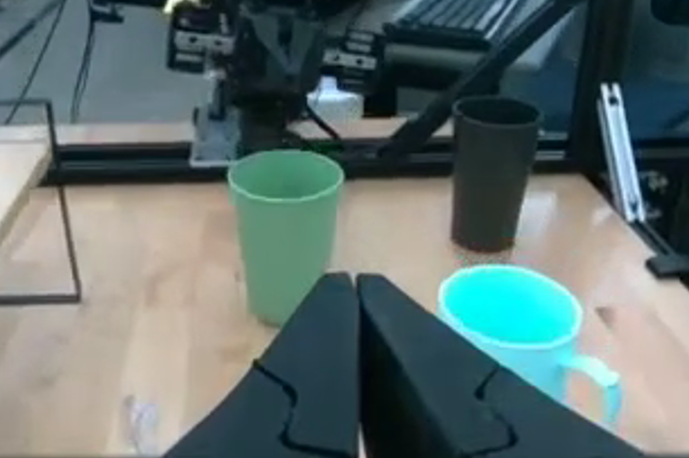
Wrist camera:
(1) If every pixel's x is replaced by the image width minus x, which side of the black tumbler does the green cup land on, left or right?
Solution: right
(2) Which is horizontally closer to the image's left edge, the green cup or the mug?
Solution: the green cup
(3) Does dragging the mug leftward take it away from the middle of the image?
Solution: no
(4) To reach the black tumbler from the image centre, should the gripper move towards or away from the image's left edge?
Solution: away from
